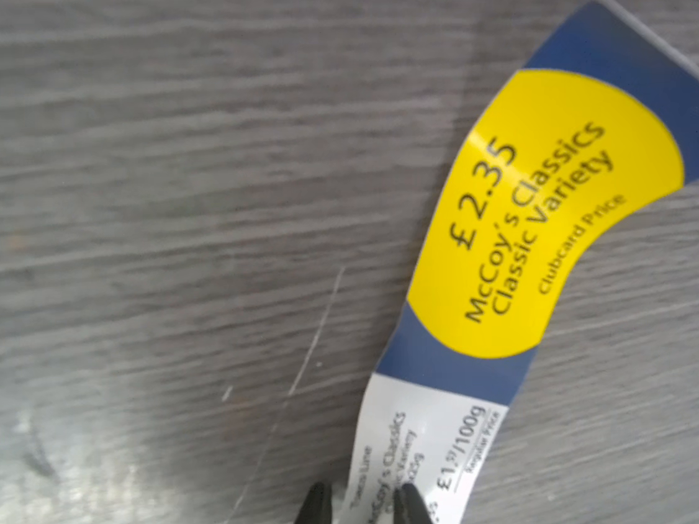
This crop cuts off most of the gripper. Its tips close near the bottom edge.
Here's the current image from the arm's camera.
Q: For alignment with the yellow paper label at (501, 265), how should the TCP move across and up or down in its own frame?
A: 0.027 m right / 0.048 m up
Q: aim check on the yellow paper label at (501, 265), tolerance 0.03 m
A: No
